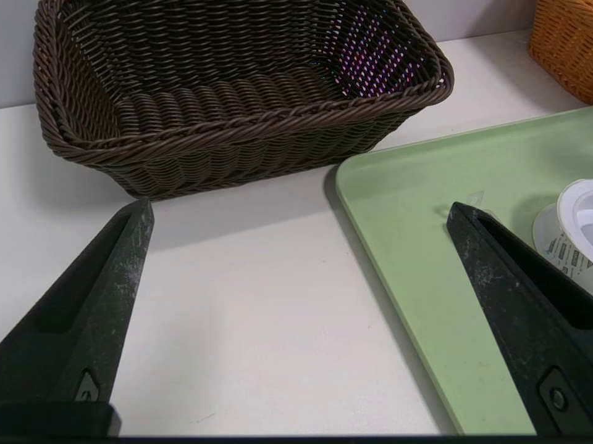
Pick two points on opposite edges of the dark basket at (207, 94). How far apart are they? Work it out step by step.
Real span ≈ 28.4 cm
Edge pixels: (36, 99), (444, 99)
Span in pixels = 444 - 36 = 408 px
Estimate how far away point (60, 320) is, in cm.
7.6
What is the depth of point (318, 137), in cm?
31.2
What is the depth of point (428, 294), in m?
0.303
